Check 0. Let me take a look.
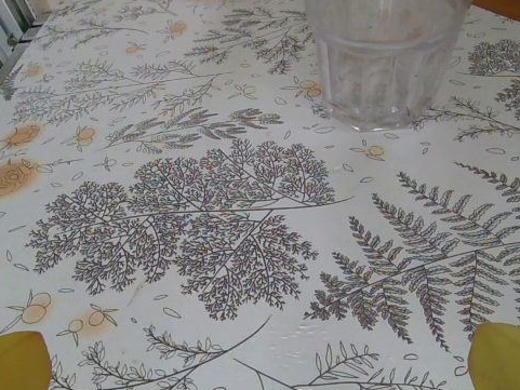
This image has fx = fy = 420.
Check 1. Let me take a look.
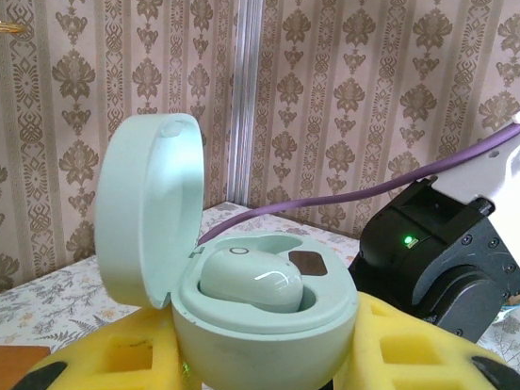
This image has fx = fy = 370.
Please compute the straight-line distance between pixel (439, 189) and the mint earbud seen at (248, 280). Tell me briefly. As the crow flies, pixel (439, 189) to the mint earbud seen at (248, 280) is 19.6 cm.
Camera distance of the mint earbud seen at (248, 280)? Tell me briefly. In camera coordinates, the mint earbud seen at (248, 280) has a depth of 7.0 cm.
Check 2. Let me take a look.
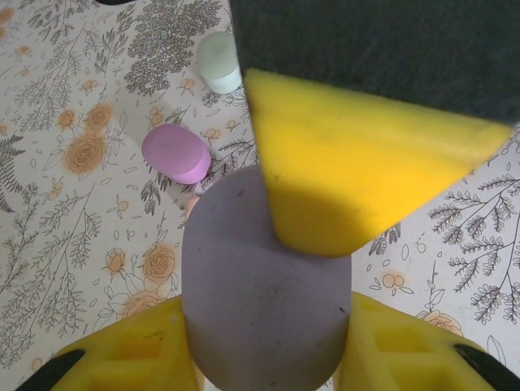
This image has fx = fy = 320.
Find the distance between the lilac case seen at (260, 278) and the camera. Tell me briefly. The range from the camera to the lilac case seen at (260, 278) is 6.9 cm.
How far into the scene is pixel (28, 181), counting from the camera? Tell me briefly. Measured from the camera, pixel (28, 181) is 30.5 cm away.
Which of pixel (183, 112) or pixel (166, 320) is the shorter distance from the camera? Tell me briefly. Weighing pixel (183, 112) against pixel (166, 320) for camera distance, the nearer is pixel (166, 320).
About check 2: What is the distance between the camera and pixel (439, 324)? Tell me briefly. From the lens, pixel (439, 324) is about 19.6 cm away.
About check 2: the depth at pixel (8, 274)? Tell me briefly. From where the picture was taken, pixel (8, 274) is about 27.0 cm away.
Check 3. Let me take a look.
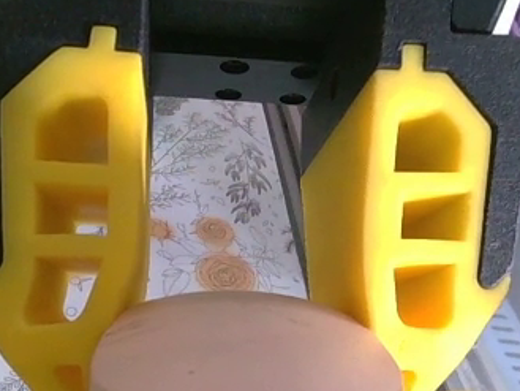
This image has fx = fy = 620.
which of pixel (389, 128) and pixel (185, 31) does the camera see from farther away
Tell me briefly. Of pixel (389, 128) and pixel (185, 31), the more distant from the viewpoint is pixel (185, 31).
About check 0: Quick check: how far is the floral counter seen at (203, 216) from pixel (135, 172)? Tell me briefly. As the crow flies, the floral counter seen at (203, 216) to pixel (135, 172) is 5.5 cm.
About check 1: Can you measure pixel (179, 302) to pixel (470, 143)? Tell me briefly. The estimated distance from pixel (470, 143) to pixel (179, 302) is 74.3 cm.
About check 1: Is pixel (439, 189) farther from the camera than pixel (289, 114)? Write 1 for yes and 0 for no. 0
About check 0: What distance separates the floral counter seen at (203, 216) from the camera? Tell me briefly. The floral counter seen at (203, 216) lies at roughly 20.9 cm from the camera.
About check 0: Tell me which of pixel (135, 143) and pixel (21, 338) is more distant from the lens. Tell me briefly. Comparing pixel (21, 338) and pixel (135, 143), the more distant object is pixel (135, 143).
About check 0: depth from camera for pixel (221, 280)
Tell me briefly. From where the picture was taken, pixel (221, 280) is about 18.5 cm away.
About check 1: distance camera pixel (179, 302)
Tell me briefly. Pixel (179, 302) is at a depth of 7.1 cm.
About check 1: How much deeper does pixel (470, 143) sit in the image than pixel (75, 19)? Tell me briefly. Relative to the camera, pixel (470, 143) is deeper than pixel (75, 19) by 15.4 cm.
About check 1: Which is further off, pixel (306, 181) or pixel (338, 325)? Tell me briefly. When pixel (306, 181) and pixel (338, 325) are compared by camera distance, the farther is pixel (306, 181).
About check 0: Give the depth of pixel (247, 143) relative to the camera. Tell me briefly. The z-distance from the camera to pixel (247, 143) is 24.1 cm.
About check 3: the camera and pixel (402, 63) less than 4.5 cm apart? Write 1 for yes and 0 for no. 0
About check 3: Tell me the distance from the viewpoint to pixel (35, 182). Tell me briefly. Pixel (35, 182) is at a depth of 8.7 cm.
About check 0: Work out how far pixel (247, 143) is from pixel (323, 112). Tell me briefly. Pixel (247, 143) and pixel (323, 112) sit about 5.0 cm from each other.
